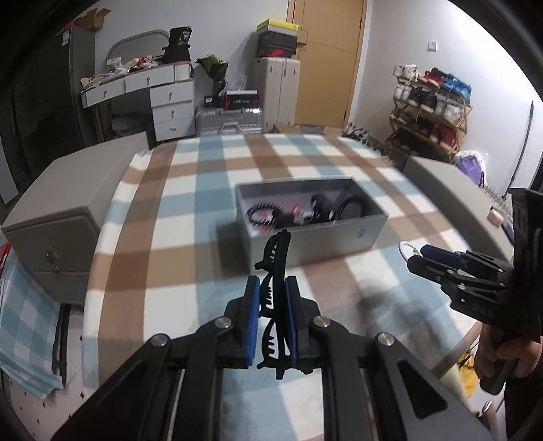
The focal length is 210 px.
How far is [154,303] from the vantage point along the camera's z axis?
197 millimetres

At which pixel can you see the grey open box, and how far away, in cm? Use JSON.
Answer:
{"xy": [318, 242], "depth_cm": 23.2}

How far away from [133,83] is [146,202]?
4.733ft

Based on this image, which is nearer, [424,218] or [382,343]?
[382,343]

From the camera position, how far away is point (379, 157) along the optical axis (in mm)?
565

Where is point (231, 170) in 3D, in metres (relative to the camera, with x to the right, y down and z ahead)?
(-0.082, -0.125, 0.408)

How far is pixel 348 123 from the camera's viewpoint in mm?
2210

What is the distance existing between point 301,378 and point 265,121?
170.7 cm

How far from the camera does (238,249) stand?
264mm

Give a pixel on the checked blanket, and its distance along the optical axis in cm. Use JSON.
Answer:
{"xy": [190, 210], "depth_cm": 31.2}

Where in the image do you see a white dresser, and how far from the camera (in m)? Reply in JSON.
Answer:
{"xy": [163, 98], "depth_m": 1.167}

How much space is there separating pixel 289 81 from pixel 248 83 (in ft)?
1.735

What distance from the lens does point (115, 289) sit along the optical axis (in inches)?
7.79

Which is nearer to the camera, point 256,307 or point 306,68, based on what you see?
point 256,307

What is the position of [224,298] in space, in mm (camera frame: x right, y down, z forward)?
(-51, 71, 214)

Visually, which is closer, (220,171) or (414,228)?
(414,228)

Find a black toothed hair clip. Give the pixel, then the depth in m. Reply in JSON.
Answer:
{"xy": [275, 268], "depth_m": 0.123}

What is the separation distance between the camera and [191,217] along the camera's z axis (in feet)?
0.984

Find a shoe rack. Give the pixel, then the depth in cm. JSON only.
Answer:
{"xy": [431, 109], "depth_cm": 95.4}

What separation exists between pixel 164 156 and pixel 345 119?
7.903ft

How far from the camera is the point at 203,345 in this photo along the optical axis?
6.5 cm

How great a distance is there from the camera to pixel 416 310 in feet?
0.691
